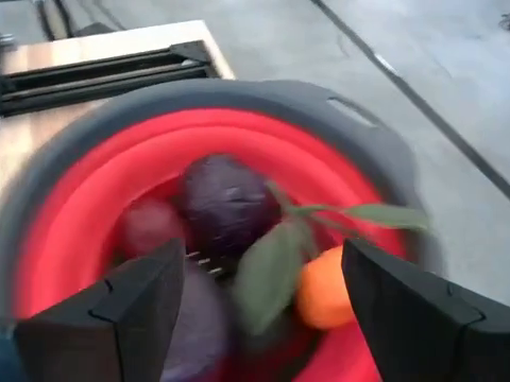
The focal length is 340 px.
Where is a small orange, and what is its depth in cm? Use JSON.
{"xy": [322, 297], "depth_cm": 15.2}
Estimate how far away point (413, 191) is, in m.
0.170
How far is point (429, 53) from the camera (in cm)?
217.3
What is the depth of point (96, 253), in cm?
18.5
